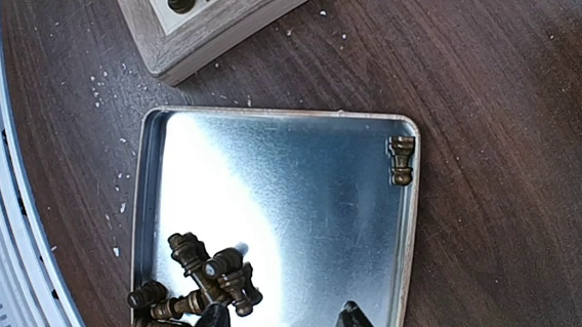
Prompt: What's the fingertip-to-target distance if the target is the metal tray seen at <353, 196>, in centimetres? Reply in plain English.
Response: The metal tray seen at <353, 196> lies roughly 11.1 centimetres from the fingertips.

